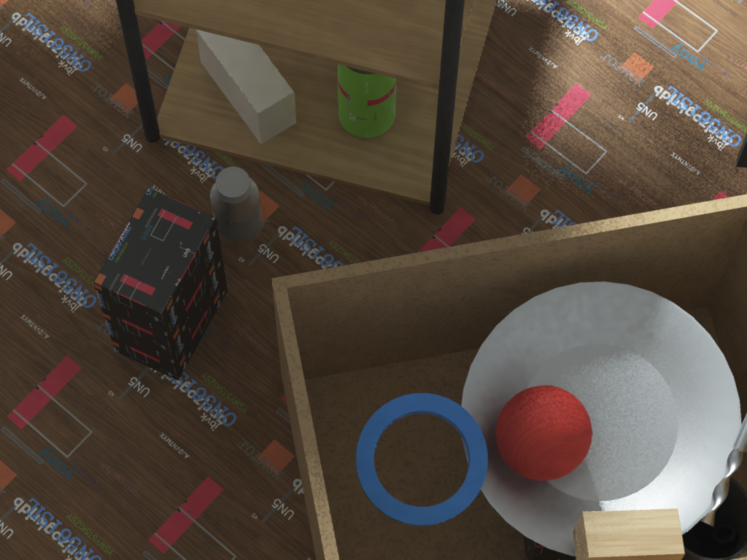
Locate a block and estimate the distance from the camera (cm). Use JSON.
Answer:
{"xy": [249, 83], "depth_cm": 182.9}

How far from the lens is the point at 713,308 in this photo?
1.804m

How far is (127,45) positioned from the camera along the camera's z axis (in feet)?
5.632

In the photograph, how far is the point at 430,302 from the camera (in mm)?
1677

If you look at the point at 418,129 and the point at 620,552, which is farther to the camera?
the point at 418,129

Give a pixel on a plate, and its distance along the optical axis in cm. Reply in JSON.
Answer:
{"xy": [629, 399], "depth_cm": 164.2}

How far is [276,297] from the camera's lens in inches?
62.42

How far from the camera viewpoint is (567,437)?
1567 millimetres

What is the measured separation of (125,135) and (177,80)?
72 millimetres

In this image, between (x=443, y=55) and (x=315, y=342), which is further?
(x=315, y=342)

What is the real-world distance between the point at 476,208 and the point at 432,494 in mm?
278

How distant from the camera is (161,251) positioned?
1.665 metres

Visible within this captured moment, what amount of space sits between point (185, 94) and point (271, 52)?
9.1 centimetres

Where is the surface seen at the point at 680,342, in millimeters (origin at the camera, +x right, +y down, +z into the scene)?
(250, 51, 1638)

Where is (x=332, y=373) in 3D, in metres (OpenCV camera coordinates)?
(-0.037, 0.083, 1.789)

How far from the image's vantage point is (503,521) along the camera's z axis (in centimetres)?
174.1

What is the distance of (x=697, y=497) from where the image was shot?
5.275ft

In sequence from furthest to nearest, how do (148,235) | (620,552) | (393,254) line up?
(393,254)
(148,235)
(620,552)

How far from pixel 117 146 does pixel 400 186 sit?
0.267m
